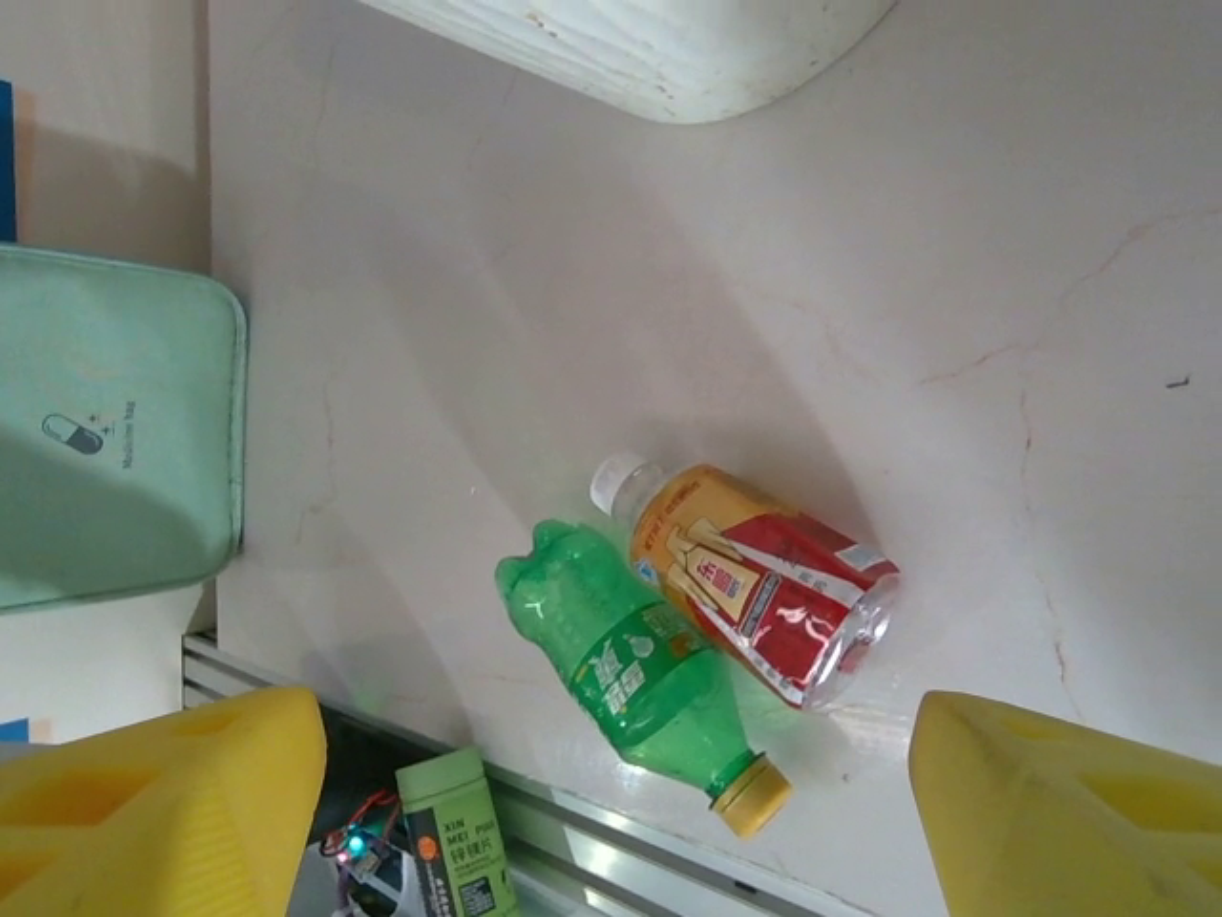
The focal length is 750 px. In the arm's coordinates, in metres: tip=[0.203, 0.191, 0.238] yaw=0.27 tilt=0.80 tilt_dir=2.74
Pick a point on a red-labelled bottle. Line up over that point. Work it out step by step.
Red-labelled bottle: pixel (774, 583)
Spot straight below the gripper: (1009, 552)
Error right in the picture ~ -0.065 m
Error up in the picture ~ -0.011 m
Picture right, in the arm's axes = (cos(yaw), sin(yaw)) = (cos(0.27), sin(0.27)) = (0.964, 0.267)
Picture up, in the arm's axes = (-sin(yaw), cos(yaw)) = (-0.267, 0.964)
Move = error right * picture right + error up * picture up = -0.065 * (0.964, 0.267) + (-0.011) * (-0.267, 0.964) = (-0.060, -0.028) m
Goal = tip + move = (0.203, 0.191) + (-0.060, -0.028) = (0.143, 0.163) m
Distance to move = sqrt((-0.060)**2 + (-0.028)**2) = 0.066 m
Lined up already (within 0.02 m)? 0.066 >= 0.02, so no
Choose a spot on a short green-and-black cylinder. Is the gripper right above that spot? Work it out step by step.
Short green-and-black cylinder: pixel (447, 841)
Spot straight below the gripper: (1009, 552)
Error right in the picture ~ -0.268 m
Error up in the picture ~ -0.176 m
Picture right, in the arm's axes = (cos(yaw), sin(yaw)) = (cos(0.27), sin(0.27)) = (0.964, 0.267)
Picture up, in the arm's axes = (-sin(yaw), cos(yaw)) = (-0.267, 0.964)
Move = error right * picture right + error up * picture up = -0.268 * (0.964, 0.267) + (-0.176) * (-0.267, 0.964) = (-0.211, -0.241) m
Goal = tip + move = (0.203, 0.191) + (-0.211, -0.241) = (-0.008, -0.050) m
Distance to move = sqrt((-0.211)**2 + (-0.241)**2) = 0.320 m
Lined up (within 0.02 m)? 0.320 >= 0.02, so no
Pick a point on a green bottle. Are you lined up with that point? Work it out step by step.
Green bottle: pixel (640, 669)
Spot straight below the gripper: (1009, 552)
Error right in the picture ~ -0.128 m
Error up in the picture ~ -0.053 m
Picture right, in the arm's axes = (cos(yaw), sin(yaw)) = (cos(0.27), sin(0.27)) = (0.964, 0.267)
Picture up, in the arm's axes = (-sin(yaw), cos(yaw)) = (-0.267, 0.964)
Move = error right * picture right + error up * picture up = -0.128 * (0.964, 0.267) + (-0.053) * (-0.267, 0.964) = (-0.109, -0.085) m
Goal = tip + move = (0.203, 0.191) + (-0.109, -0.085) = (0.094, 0.106) m
Distance to move = sqrt((-0.109)**2 + (-0.085)**2) = 0.138 m
Lined up (within 0.02 m)? 0.138 >= 0.02, so no
